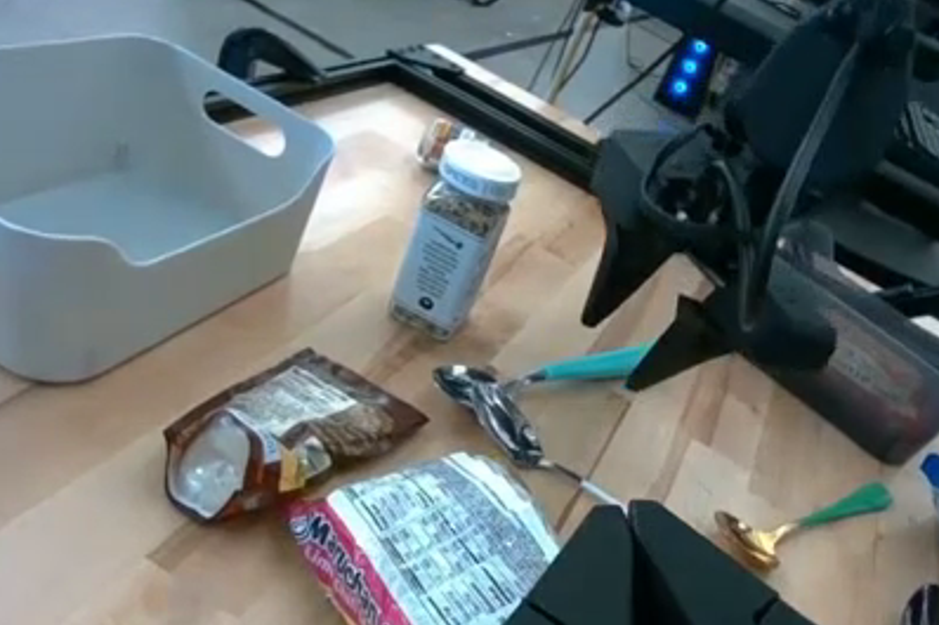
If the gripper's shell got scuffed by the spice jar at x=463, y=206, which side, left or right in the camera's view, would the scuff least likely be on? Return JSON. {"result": "right"}
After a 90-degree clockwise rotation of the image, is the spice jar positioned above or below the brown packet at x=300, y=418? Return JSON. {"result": "below"}
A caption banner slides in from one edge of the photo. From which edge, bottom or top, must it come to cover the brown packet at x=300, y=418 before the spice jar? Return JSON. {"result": "bottom"}
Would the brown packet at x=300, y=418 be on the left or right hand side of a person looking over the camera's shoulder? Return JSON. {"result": "left"}
